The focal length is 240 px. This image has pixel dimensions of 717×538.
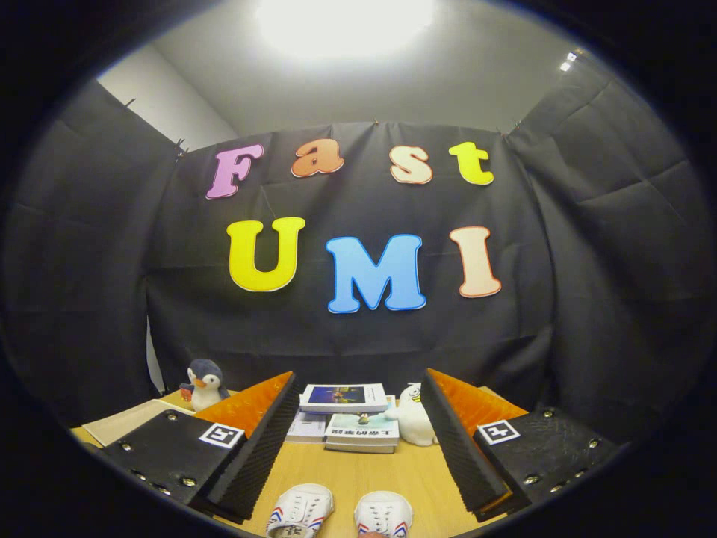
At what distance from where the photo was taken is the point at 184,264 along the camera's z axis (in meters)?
0.933

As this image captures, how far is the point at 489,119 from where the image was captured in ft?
5.171

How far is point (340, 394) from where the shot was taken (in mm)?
618

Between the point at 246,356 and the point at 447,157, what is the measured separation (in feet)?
4.438

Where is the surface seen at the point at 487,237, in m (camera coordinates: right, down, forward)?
(0.524, -0.150, 0.898)

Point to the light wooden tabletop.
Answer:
(360, 474)

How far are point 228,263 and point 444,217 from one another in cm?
92.1

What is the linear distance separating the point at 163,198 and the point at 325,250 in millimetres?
980

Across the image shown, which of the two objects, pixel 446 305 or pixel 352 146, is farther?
pixel 352 146

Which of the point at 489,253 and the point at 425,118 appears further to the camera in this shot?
the point at 425,118

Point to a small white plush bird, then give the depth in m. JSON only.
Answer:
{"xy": [413, 418], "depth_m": 0.454}

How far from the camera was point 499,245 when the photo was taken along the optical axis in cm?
89.1

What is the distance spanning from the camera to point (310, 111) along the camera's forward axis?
179.1 cm

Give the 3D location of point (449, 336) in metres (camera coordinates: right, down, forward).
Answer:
(0.340, 0.287, 0.841)

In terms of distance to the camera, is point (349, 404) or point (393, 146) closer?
point (349, 404)

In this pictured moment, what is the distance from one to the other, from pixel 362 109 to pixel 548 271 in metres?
2.058

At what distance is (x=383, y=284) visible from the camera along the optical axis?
0.904m

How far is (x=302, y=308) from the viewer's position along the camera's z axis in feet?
2.990

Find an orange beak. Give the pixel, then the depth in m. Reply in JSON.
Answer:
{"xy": [199, 382], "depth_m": 0.494}

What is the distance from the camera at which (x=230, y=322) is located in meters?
0.904
